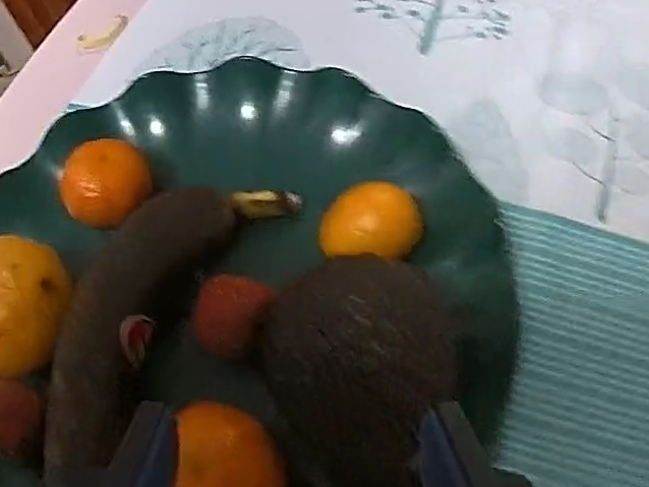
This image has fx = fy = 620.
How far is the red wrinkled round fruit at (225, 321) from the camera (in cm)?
21.7
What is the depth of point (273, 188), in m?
0.260
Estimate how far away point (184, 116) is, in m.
0.278
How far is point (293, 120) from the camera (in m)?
0.266
